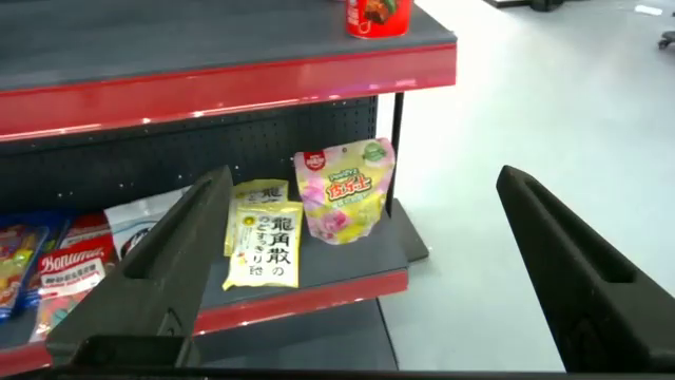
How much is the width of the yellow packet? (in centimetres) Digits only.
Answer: 11.9
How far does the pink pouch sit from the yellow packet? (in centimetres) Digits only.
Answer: 18.3
